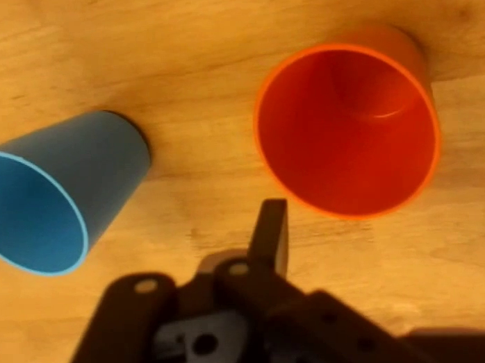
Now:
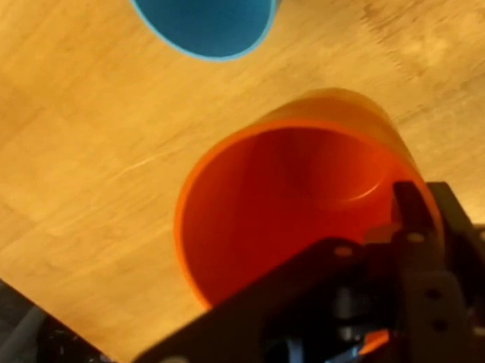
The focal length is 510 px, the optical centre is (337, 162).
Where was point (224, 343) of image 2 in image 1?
on the gripper
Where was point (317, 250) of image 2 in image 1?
on the gripper
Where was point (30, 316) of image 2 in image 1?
out of view
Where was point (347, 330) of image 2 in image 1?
on the gripper
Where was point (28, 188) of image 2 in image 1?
out of view
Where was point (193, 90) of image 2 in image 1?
hidden
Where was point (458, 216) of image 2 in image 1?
on the gripper
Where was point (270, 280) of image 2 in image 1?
on the gripper
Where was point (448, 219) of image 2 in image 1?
on the gripper
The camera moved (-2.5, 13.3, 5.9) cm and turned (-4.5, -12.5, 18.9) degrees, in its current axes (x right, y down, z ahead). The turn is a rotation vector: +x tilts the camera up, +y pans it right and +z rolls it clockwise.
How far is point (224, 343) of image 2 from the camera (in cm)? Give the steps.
Same point in image 1: it moves with the camera, so can't triangulate
Depth by eye ≈ 8.9 cm
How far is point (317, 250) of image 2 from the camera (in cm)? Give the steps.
Same point in image 1: it moves with the camera, so can't triangulate
Depth by eye ≈ 11.9 cm
